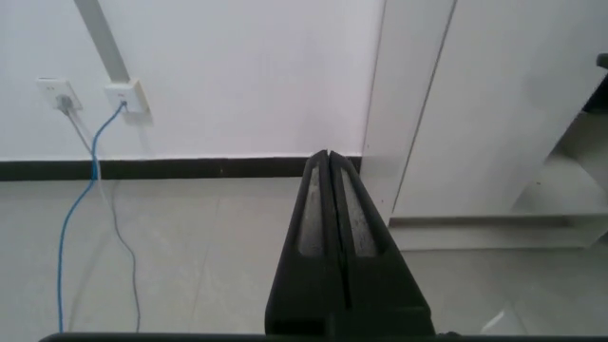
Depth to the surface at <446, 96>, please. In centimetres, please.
39.9 cm, roughly.
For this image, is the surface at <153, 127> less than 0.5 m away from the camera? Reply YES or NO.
NO
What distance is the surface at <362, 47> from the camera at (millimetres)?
It's about 579 mm away.
